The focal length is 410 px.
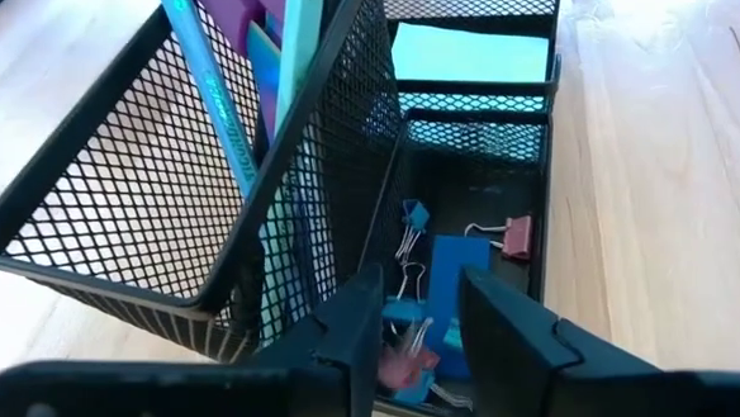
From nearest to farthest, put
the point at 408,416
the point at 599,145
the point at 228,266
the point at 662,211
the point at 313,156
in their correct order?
the point at 228,266 → the point at 313,156 → the point at 408,416 → the point at 662,211 → the point at 599,145

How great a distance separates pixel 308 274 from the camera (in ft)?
0.344

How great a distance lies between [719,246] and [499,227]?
7.5 centimetres

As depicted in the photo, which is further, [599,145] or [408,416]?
[599,145]

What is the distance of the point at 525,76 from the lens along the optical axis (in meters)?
0.184

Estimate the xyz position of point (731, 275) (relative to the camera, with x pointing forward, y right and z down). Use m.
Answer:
(0.135, 0.122, 0.023)

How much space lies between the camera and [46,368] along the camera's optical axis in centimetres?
3.5

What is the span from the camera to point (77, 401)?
0.036 meters

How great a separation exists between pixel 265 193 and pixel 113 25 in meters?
0.365

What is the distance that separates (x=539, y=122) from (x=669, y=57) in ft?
0.348

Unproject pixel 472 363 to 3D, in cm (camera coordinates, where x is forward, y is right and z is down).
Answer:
(9.0, 2.3, 3.4)

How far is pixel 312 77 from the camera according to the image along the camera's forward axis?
0.282 feet

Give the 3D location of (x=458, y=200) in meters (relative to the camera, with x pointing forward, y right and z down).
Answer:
(0.168, 0.036, -0.003)

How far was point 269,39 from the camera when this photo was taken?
10.3 centimetres

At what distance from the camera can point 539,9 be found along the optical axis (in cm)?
20.5

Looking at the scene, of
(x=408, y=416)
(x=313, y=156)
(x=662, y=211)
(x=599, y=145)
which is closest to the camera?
(x=313, y=156)

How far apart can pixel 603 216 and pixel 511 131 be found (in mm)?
50

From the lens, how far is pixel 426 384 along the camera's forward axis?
132mm

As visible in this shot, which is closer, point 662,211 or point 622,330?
point 622,330

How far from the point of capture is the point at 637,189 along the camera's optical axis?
16.0cm

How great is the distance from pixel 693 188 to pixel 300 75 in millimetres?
157

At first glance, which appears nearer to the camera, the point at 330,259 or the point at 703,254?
the point at 330,259

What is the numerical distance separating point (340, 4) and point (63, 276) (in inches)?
3.10
